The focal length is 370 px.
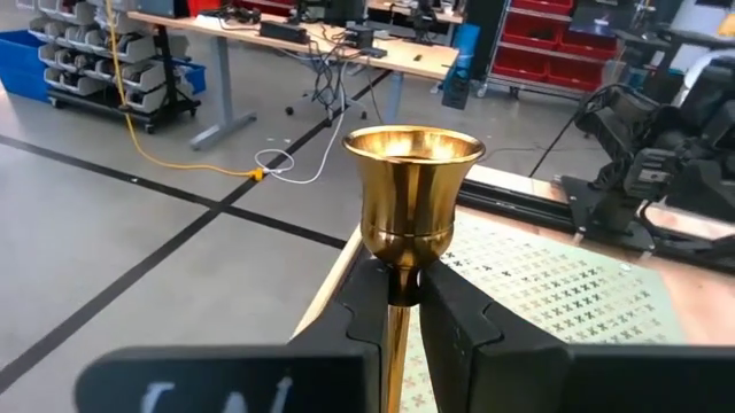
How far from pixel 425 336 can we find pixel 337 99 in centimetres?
336.5

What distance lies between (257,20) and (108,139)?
1.270 meters

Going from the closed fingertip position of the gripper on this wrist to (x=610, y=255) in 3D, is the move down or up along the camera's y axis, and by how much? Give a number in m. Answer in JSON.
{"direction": "down", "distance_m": 0.054}

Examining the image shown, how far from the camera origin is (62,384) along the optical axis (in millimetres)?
1151

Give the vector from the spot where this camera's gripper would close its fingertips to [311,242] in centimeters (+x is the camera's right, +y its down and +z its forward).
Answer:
(-30.0, 14.2, 172.6)

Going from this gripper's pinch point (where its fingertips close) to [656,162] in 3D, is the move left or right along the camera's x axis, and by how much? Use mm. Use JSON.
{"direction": "right", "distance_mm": 320}

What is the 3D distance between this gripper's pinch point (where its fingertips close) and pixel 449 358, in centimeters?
3.9

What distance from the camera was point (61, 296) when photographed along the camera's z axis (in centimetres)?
140.9

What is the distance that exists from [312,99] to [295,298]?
7.238ft

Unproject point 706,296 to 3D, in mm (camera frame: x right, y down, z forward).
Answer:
(499, 129, 547)

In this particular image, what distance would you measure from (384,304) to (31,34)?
3695mm

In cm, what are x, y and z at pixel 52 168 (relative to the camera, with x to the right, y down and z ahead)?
(-179.1, -23.6, 206.9)

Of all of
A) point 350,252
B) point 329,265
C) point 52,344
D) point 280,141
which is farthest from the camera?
point 280,141

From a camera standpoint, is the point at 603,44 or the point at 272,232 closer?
the point at 272,232

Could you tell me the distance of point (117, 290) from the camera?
145.7 cm

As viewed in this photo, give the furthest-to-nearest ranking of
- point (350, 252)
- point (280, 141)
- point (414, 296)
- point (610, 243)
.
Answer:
point (280, 141) → point (610, 243) → point (350, 252) → point (414, 296)

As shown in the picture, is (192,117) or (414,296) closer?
(414,296)

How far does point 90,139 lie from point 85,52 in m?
0.558

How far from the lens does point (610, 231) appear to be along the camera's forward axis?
619 millimetres

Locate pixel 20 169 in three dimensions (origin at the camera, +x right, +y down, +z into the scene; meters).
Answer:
(-1.927, -0.224, 2.024)

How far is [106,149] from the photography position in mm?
2297

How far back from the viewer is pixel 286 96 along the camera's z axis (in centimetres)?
341.6

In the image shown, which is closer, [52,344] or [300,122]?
[52,344]

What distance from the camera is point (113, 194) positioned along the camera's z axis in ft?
6.391

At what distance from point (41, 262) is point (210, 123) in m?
1.541

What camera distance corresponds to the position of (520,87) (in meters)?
4.181

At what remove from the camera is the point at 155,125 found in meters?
2.548
